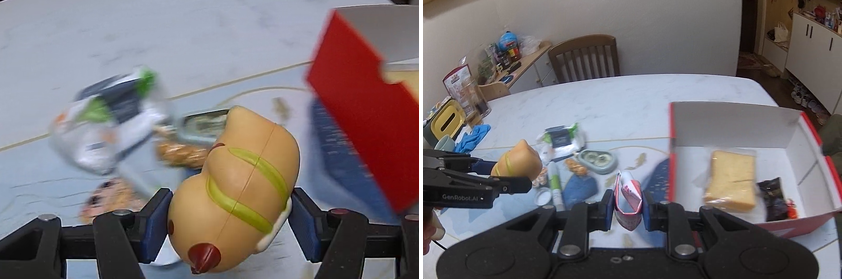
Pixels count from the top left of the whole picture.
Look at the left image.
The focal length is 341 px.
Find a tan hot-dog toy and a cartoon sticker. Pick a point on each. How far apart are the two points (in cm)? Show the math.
Tan hot-dog toy: at (236, 192), depth ≈ 12.4 cm
Cartoon sticker: at (108, 197), depth ≈ 25.6 cm
Gap across the image ≈ 10.7 cm
Depth gap = 25.6 - 12.4 = 13.2 cm
Total distance = √(gap across the image² + depth gap²) = √(10.7² + 13.2²) = 17.0 cm
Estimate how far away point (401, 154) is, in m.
0.294
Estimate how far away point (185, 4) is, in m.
0.493
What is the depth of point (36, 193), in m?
0.271
